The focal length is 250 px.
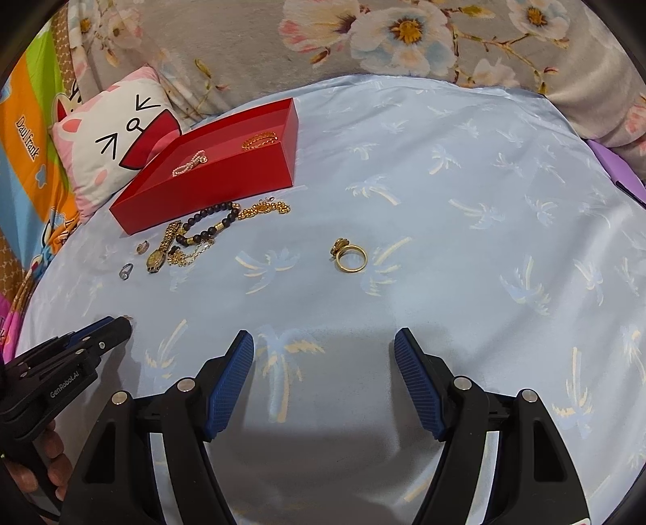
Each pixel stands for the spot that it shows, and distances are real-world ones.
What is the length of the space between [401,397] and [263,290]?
0.351 ft

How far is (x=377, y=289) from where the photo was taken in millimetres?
147

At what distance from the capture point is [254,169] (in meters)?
0.219

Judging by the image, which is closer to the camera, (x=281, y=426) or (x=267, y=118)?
(x=281, y=426)

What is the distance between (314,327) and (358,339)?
0.026 m

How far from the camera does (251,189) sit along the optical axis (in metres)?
0.235

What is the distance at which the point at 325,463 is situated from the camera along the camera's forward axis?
9.0 cm

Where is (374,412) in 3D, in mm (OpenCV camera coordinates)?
(23, 66, 103)

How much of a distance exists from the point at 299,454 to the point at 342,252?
4.97 inches

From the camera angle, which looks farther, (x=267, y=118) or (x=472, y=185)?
(x=267, y=118)

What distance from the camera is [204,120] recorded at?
0.535 metres

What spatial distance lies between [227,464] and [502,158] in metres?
0.375

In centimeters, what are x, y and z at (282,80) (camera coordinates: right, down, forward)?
(-9.8, -45.0, 45.8)

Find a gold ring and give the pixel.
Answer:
(350, 257)

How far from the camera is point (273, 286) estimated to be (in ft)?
0.535

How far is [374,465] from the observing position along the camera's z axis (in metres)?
0.086

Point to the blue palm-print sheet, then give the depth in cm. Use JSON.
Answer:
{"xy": [485, 242], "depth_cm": 15.3}

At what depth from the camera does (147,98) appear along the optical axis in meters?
0.397

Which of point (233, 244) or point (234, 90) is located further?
point (234, 90)
